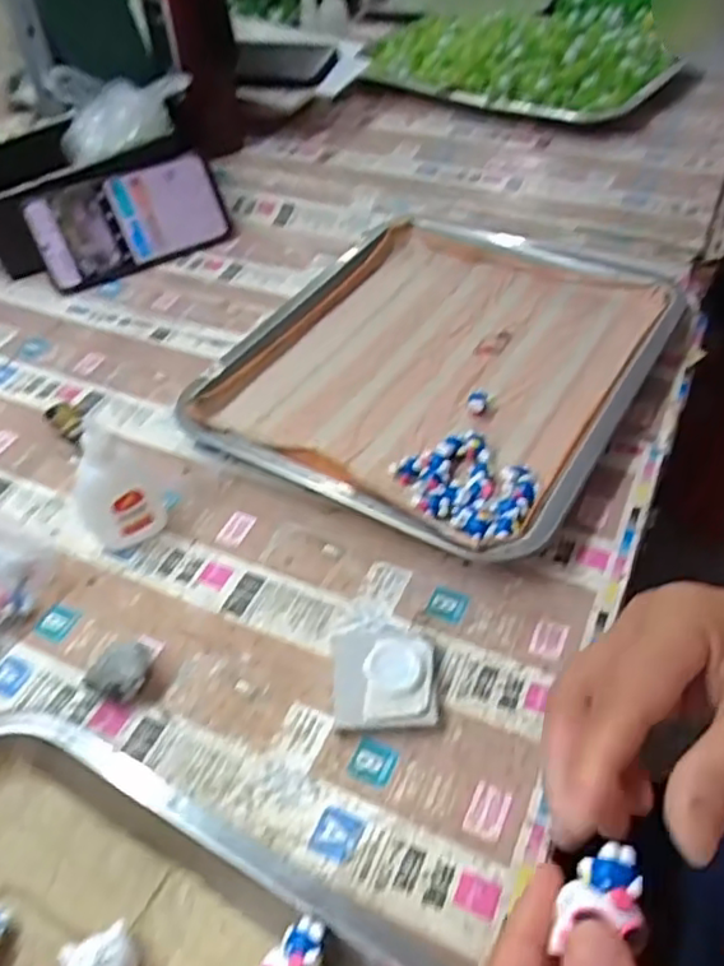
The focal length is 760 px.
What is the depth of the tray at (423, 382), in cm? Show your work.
Opposite edges: (189, 385), (550, 543)
Real size across the line of sight ≈ 28.8 cm
Apparent size = √((550 − 189)² + (543 − 385)²) = 394 px
Depth = focal length × real size / apparent size = 760 × 28.8 / 394 = 55.6 cm
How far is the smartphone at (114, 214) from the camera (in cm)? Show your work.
Opposite edges: (36, 249), (216, 187)
Real size across the line of sight ≈ 16.4 cm
Apparent size = √((216 − 36)² + (249 − 187)²) = 190 px
Depth = focal length × real size / apparent size = 760 × 16.4 / 190 = 65.6 cm
